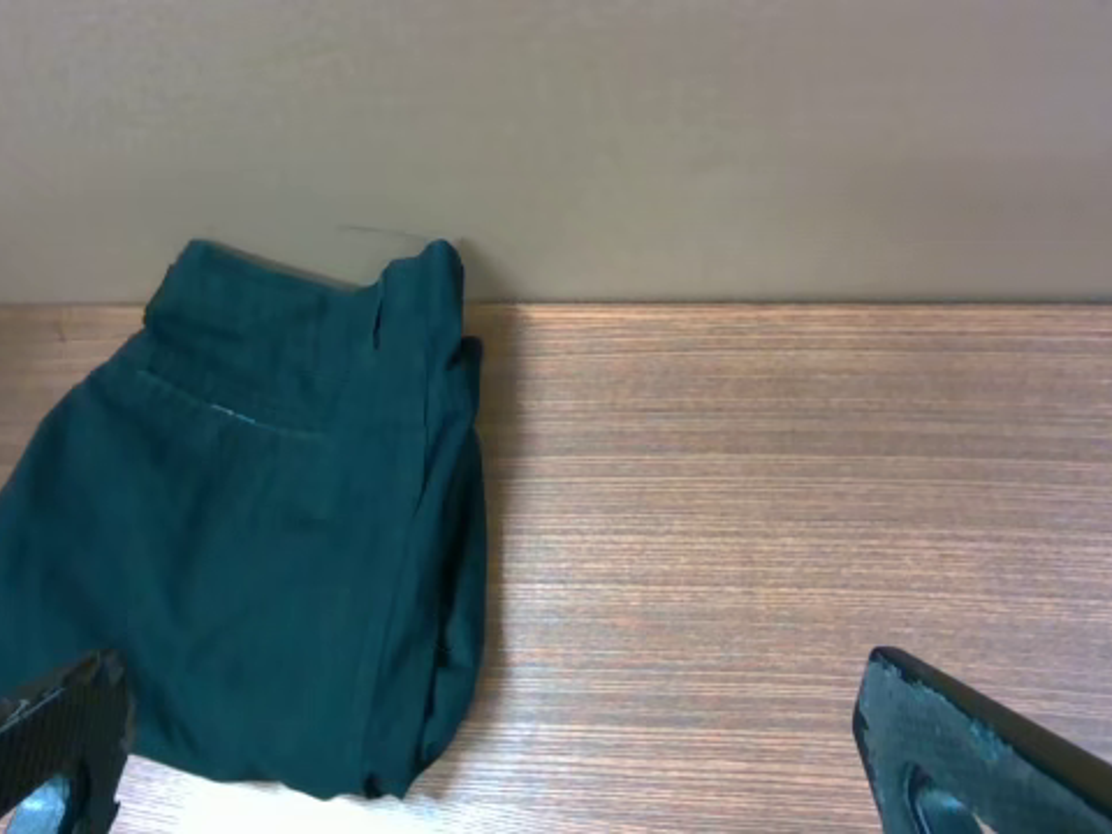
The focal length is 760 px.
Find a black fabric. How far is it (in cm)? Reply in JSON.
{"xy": [232, 533], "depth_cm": 39.8}
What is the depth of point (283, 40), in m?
0.32
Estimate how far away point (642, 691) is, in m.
0.36
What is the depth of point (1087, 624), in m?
0.34
